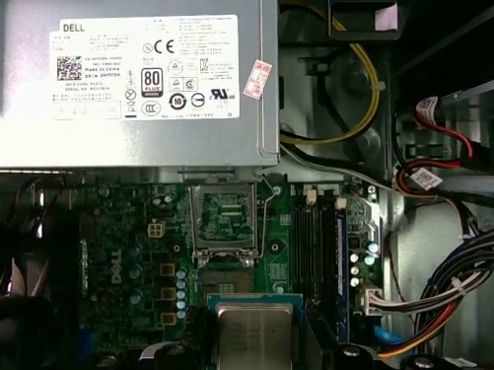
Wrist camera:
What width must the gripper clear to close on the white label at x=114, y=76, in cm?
4.2
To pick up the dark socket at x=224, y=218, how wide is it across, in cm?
4.6
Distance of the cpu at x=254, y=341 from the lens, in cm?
14.9
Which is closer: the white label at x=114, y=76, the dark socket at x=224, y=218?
white label
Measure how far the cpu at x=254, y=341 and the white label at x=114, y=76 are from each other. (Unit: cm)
11.9
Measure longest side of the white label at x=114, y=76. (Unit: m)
0.077
